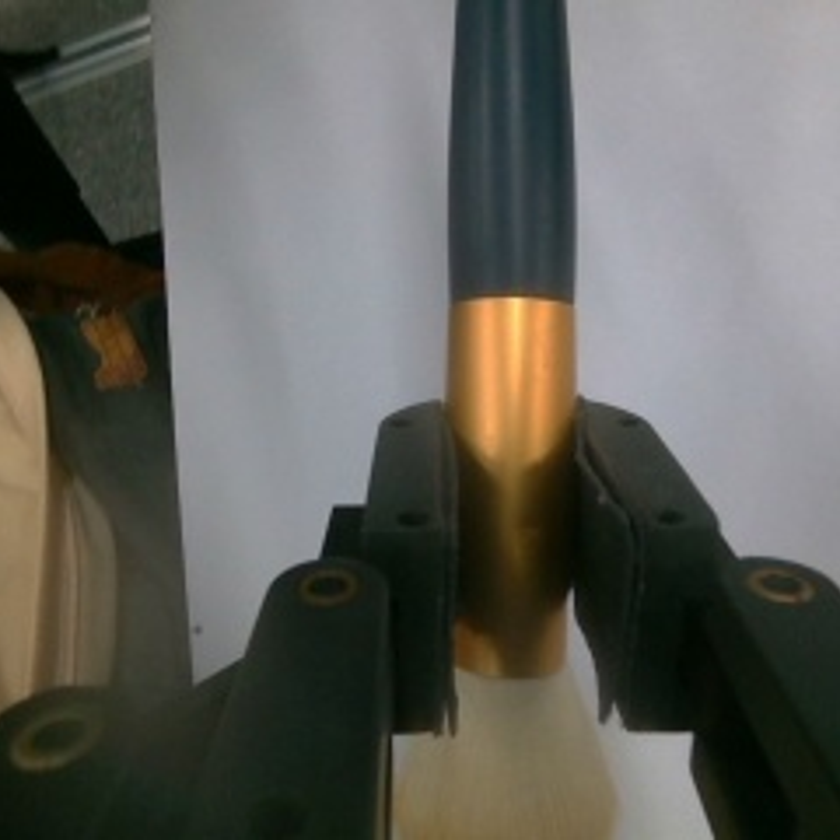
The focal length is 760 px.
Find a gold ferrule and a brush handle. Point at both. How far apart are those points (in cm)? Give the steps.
Gold ferrule: at (509, 365), depth ≈ 8.2 cm
Brush handle: at (509, 71), depth ≈ 8.4 cm
Difference in the image plane ≈ 3.3 cm
Depth difference = 8.4 - 8.2 = 0.2 cm
Straight-line distance = √(difference in the image plane² + depth difference²) = √(3.3² + 0.2²) = 3.3 cm
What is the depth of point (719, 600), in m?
0.065
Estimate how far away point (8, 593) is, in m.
0.248
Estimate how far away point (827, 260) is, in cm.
18.5
